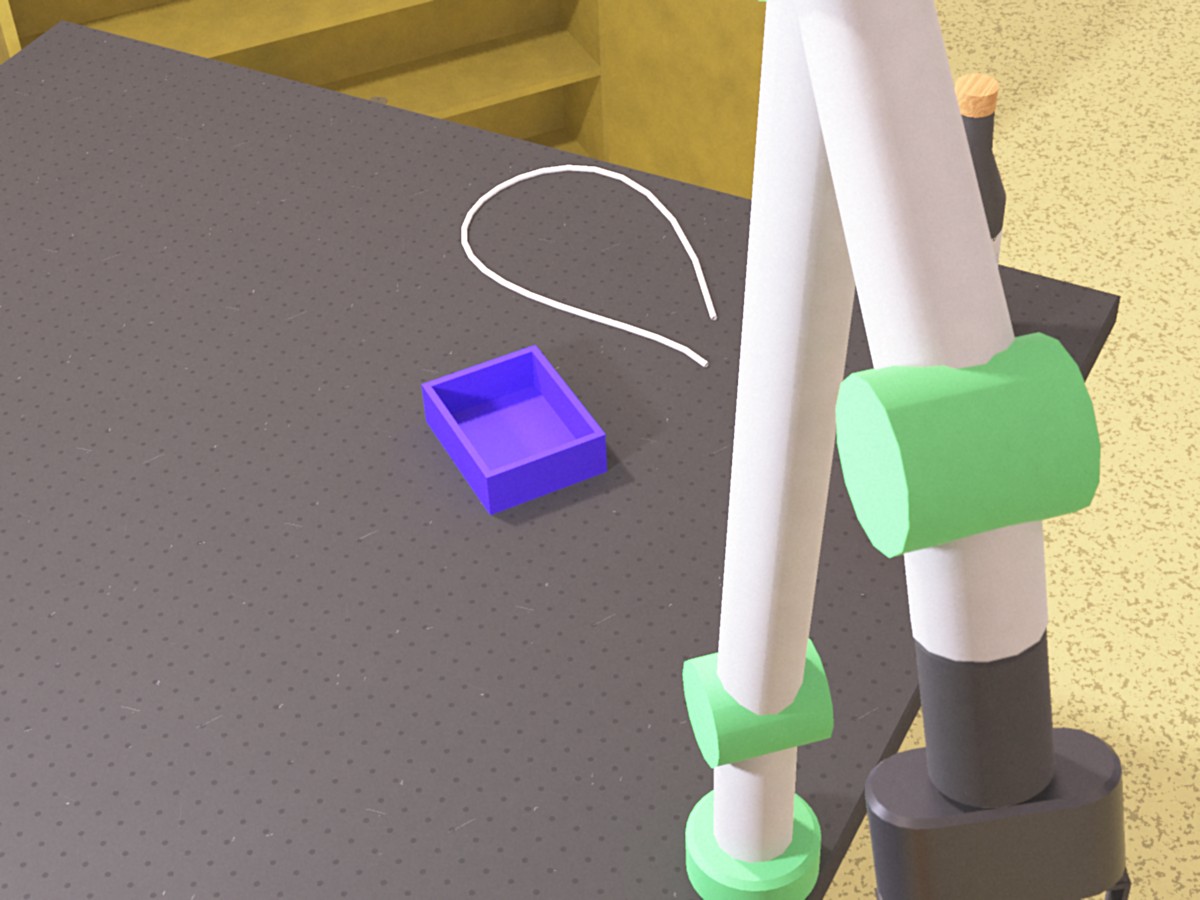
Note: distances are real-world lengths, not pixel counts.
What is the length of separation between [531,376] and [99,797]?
46.3 centimetres

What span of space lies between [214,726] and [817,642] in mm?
397

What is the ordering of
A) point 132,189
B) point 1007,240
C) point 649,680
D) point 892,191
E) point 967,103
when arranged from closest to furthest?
point 892,191 < point 649,680 < point 967,103 < point 132,189 < point 1007,240

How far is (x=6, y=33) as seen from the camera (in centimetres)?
211.7

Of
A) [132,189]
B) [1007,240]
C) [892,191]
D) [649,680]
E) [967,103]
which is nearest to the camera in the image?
[892,191]

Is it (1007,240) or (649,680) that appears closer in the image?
(649,680)

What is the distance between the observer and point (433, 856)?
115.8 cm

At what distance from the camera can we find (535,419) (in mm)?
1446

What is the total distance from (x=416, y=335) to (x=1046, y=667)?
94.3 cm

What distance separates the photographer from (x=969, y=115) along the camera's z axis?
1346 millimetres

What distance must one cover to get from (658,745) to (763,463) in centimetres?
39.4

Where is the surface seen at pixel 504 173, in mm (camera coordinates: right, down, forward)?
(-84, -244, 1696)

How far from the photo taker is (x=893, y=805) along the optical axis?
680mm

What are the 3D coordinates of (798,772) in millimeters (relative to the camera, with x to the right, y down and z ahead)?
(123, 200, 1194)

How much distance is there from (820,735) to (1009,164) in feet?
7.554

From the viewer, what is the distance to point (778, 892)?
1.099m

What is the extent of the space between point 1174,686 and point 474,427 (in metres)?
1.234

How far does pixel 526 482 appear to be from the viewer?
1372 mm

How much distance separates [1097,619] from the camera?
95.39 inches

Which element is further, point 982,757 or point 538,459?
point 538,459

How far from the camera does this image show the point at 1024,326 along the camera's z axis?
1.511 m

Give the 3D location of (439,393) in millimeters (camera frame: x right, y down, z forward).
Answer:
(-120, -42, 1435)

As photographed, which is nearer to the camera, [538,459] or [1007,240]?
[538,459]
